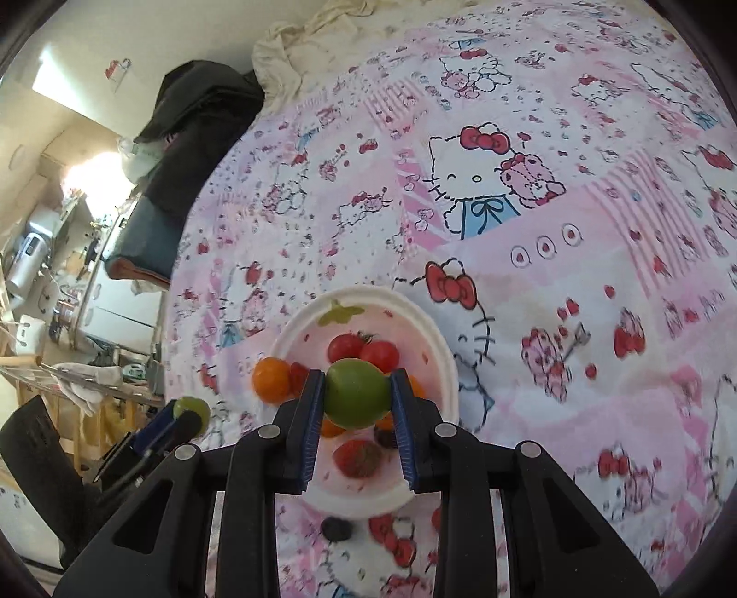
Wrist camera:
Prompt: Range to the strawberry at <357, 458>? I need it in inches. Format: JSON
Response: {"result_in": 7.6}

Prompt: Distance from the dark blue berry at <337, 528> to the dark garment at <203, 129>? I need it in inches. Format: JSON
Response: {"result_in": 42.7}

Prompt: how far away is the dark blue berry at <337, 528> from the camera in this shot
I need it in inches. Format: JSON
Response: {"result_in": 7.4}

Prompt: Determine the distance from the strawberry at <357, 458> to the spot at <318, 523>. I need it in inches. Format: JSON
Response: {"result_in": 4.0}

